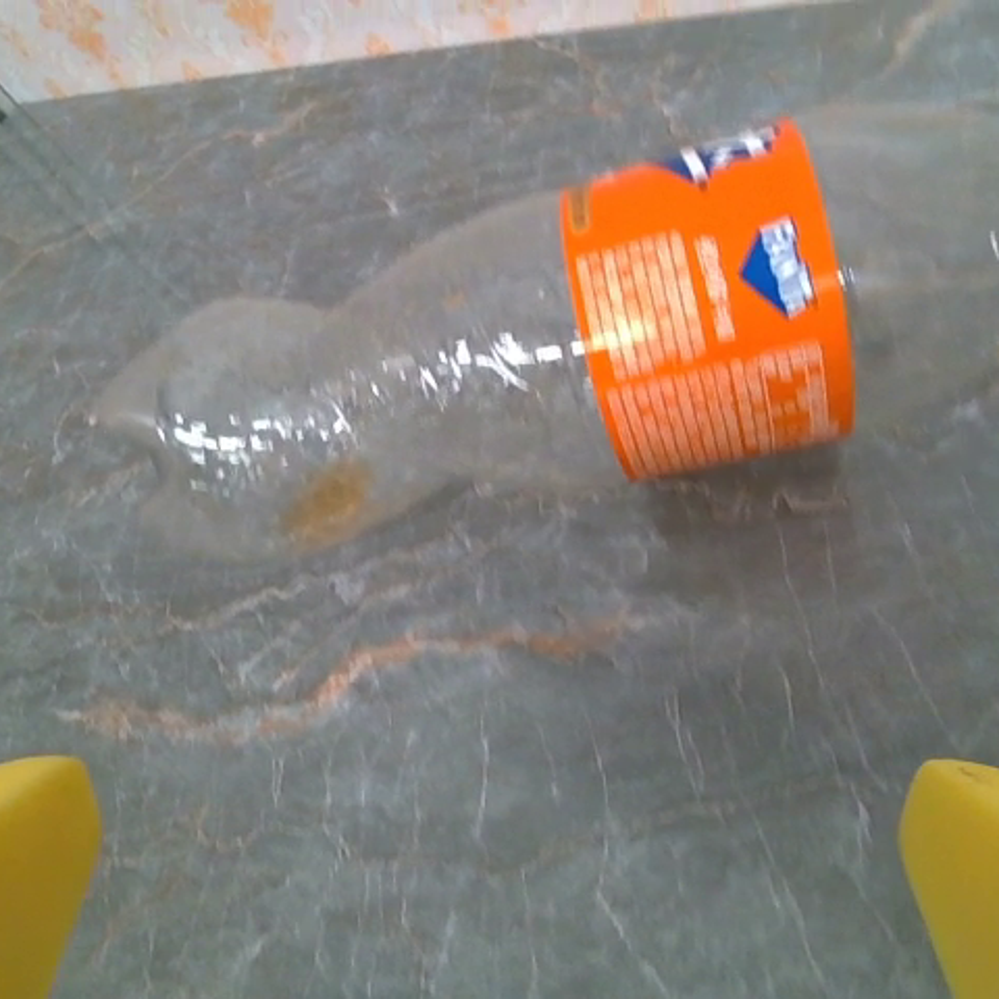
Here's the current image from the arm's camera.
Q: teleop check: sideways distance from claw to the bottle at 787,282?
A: Right: 2.1in.
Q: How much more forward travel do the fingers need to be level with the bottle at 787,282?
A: 3.3in.
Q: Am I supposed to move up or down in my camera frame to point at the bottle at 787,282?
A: Up.
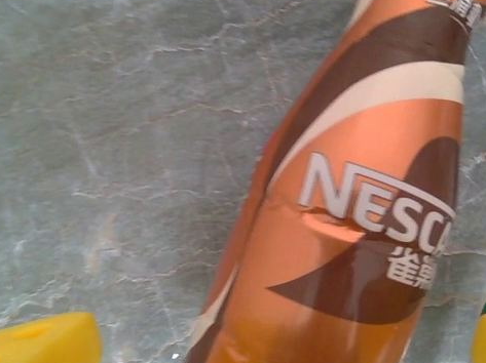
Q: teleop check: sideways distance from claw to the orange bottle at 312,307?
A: Right: 0.2in.
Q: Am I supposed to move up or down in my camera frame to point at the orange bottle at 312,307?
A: Up.
